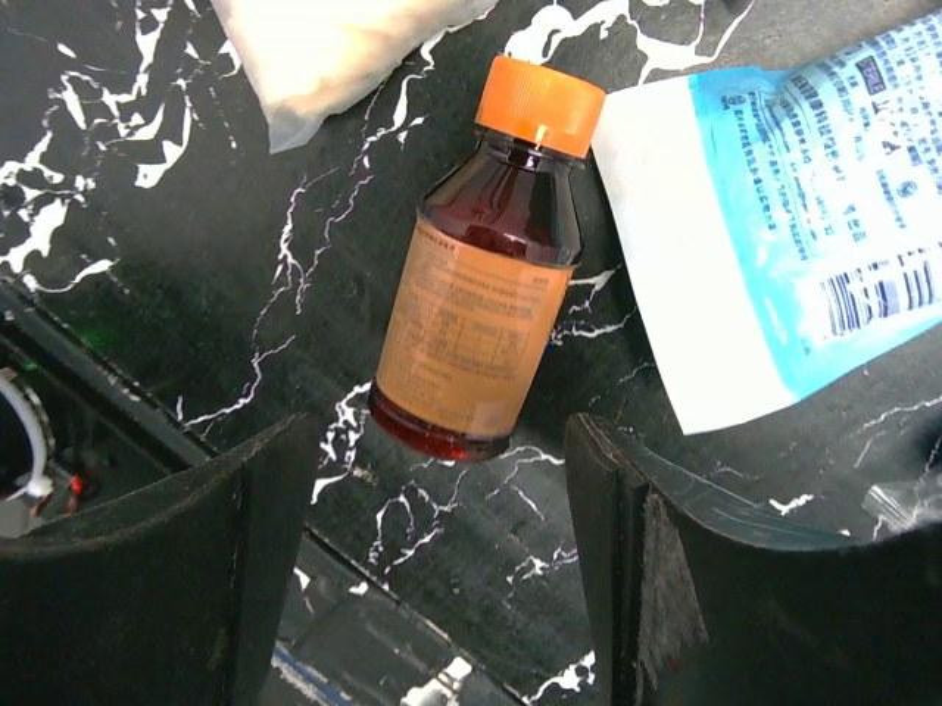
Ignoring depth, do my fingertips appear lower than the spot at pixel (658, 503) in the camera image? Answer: No.
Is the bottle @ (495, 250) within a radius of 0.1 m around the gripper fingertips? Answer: Yes.
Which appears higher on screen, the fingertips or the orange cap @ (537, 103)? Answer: The orange cap @ (537, 103).
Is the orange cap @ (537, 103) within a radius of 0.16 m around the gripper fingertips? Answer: Yes.
